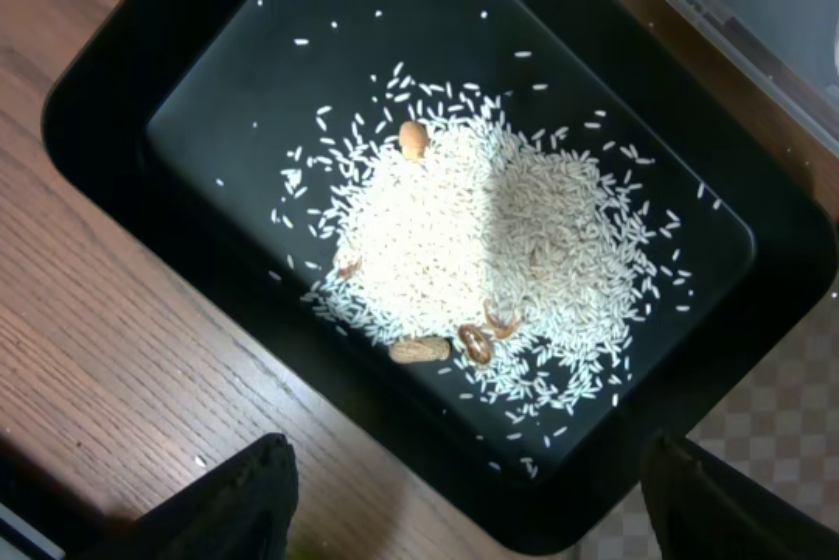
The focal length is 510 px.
> What is the black tray located at x=190, y=70's position relative to the fingertips, in the tool frame?
a) right: 12 centimeters, down: 6 centimeters, forward: 17 centimeters
b) left: 12 centimeters, up: 6 centimeters, forward: 17 centimeters
c) left: 12 centimeters, down: 6 centimeters, forward: 17 centimeters
d) right: 12 centimeters, up: 6 centimeters, forward: 17 centimeters
b
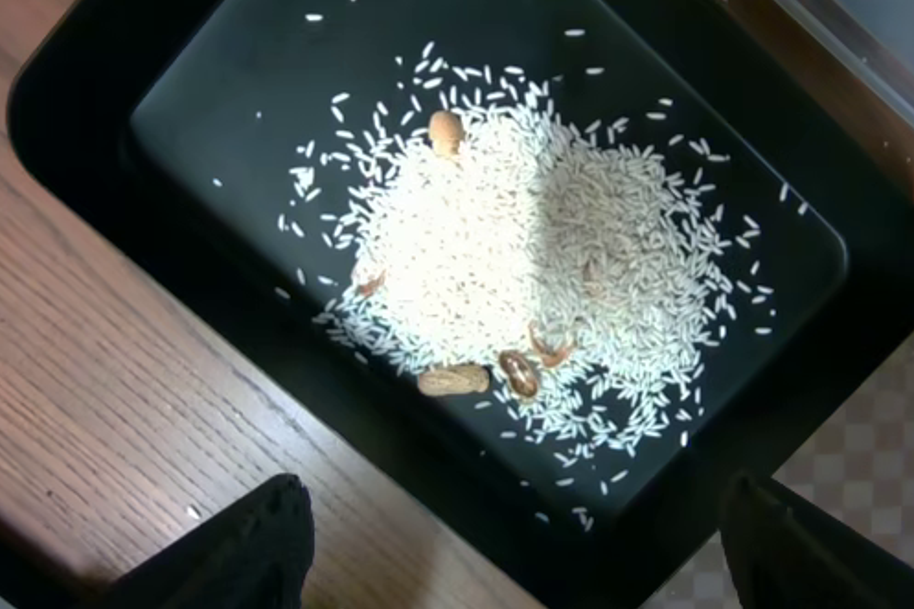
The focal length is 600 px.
> What is the black tray located at x=182, y=50's position relative to the fingertips, in the tool frame?
a) left: 12 centimeters, down: 6 centimeters, forward: 17 centimeters
b) left: 12 centimeters, up: 6 centimeters, forward: 17 centimeters
c) right: 12 centimeters, down: 6 centimeters, forward: 17 centimeters
d) right: 12 centimeters, up: 6 centimeters, forward: 17 centimeters
b
